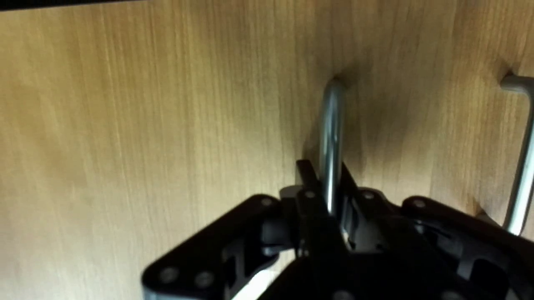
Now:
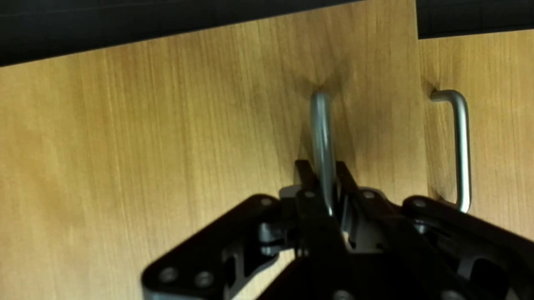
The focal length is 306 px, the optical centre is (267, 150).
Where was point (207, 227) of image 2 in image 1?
on the gripper
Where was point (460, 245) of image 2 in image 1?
on the gripper
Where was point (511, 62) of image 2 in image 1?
out of view
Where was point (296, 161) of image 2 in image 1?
moved
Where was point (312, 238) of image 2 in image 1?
on the gripper
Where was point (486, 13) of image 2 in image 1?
out of view
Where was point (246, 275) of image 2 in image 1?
on the gripper
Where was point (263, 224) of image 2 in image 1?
on the gripper
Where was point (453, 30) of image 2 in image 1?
out of view
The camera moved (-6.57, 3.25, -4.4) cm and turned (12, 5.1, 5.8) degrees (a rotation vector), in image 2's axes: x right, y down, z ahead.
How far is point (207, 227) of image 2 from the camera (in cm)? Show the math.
In image 1: it moves with the camera, so can't triangulate
Estimated depth ≈ 10.5 cm
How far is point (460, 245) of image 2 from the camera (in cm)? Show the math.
In image 1: it moves with the camera, so can't triangulate
Estimated depth ≈ 10.5 cm
